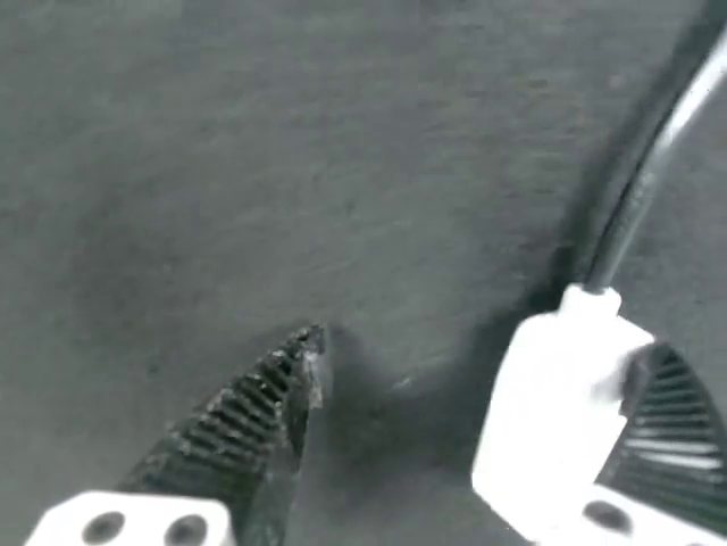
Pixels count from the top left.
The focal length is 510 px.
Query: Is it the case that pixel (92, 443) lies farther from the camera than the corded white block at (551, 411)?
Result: yes
